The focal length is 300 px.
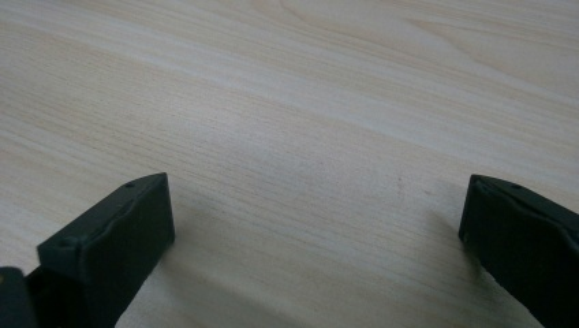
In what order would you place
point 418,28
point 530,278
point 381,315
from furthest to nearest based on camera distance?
1. point 418,28
2. point 381,315
3. point 530,278

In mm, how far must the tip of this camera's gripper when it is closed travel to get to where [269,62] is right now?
59

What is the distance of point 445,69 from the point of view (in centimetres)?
13.1

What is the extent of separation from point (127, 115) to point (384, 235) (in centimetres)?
10.9

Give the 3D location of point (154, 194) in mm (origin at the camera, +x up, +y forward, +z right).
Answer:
(-7, 71, -32)

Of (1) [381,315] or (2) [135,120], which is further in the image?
(2) [135,120]

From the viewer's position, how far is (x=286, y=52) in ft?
0.444

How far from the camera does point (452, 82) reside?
0.127 meters

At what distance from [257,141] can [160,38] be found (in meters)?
0.075

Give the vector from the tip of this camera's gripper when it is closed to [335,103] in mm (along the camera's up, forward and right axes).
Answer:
(32, 10, 10)

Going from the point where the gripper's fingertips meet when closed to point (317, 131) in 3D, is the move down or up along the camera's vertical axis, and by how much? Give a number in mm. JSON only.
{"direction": "up", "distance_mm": 19}

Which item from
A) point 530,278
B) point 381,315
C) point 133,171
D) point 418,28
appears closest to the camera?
point 530,278

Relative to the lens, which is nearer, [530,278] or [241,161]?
[530,278]

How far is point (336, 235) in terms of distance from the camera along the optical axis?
99 millimetres

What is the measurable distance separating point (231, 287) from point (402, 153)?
0.077m

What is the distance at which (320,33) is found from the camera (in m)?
0.141

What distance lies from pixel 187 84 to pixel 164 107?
0.015 meters

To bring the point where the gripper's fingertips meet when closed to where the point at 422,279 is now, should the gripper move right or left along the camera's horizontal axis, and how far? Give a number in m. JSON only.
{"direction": "right", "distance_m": 0.033}

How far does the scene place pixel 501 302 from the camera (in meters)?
0.090

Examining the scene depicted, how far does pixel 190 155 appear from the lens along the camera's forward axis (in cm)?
11.2

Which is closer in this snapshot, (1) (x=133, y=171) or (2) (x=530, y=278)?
(2) (x=530, y=278)

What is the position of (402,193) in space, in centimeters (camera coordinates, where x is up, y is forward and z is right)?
(-1.1, 10.5, 4.0)

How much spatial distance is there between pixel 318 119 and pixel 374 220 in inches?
1.76

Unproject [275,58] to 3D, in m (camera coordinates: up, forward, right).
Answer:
(0.048, 0.134, -0.006)

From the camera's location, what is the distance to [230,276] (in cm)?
9.3

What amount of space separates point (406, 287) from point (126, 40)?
15.7 centimetres

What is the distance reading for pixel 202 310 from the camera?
8.9 cm
